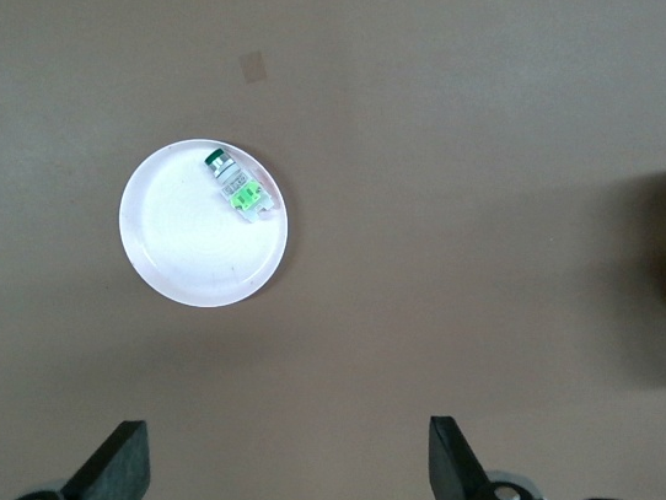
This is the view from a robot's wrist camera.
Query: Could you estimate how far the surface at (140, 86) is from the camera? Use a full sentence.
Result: The camera is separated from the surface at (140, 86) by 50.9 cm.
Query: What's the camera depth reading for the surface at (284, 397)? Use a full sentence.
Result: The surface at (284, 397) appears at a camera distance of 57.4 cm.
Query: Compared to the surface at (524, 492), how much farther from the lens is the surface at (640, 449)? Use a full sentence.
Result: Along the optical axis, the surface at (640, 449) is offset behind the surface at (524, 492) by 48.2 cm.
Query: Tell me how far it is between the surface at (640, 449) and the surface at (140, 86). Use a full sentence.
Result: Measured point to point, the surface at (640, 449) and the surface at (140, 86) are 72.6 cm apart.
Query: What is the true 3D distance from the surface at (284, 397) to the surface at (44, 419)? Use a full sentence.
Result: The 3D distance between the surface at (284, 397) and the surface at (44, 419) comes to 30.0 cm.
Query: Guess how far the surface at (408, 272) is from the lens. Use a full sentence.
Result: The estimated depth of the surface at (408, 272) from the camera is 54.7 cm.
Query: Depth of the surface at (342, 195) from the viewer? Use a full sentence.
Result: Along the camera's viewing axis, the surface at (342, 195) is 53.2 cm out.
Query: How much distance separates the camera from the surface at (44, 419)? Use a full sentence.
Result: In camera coordinates, the surface at (44, 419) has a depth of 57.8 cm.
